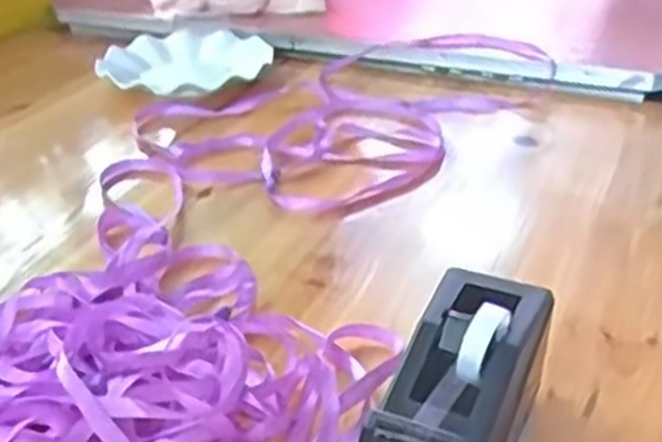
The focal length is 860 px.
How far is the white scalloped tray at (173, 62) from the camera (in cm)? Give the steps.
Opposite edges: (94, 66), (273, 59)
Actual span ~ 19.8 cm
Span in pixels = sqrt((273 - 94)**2 + (66 - 59)**2) = 179 px
Depth = focal length * actual span / span in pixels = 860 * 19.8 / 179 = 95.1 cm
